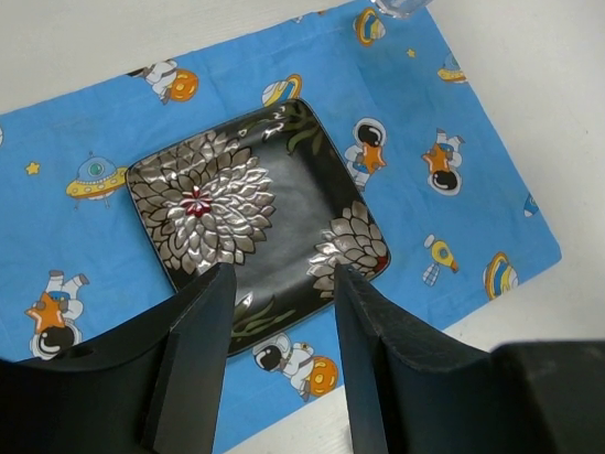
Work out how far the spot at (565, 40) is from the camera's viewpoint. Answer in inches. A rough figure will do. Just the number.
21

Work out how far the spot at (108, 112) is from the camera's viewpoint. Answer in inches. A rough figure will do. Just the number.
16

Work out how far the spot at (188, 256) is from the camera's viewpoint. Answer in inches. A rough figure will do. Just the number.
15

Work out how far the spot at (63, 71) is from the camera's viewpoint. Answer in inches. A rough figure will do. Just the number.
16

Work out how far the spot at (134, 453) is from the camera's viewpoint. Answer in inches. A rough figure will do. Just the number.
3

